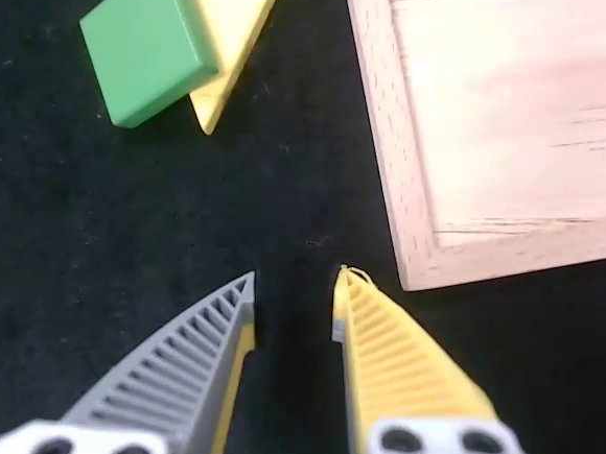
The depth of the spot at (114, 9) is 13.0 centimetres.
In the real scene, the spot at (560, 136) and the spot at (123, 300) are separated by 13.1 centimetres, point to point.
The camera is separated from the spot at (123, 300) by 13.6 centimetres.
Seen from the camera, the spot at (581, 183) lies at a depth of 13.3 centimetres.
The spot at (312, 416) sits 13.2 centimetres from the camera.
The distance from the camera to the spot at (101, 294) is 13.6 centimetres.
From the lens, the spot at (560, 136) is about 13.5 centimetres away.
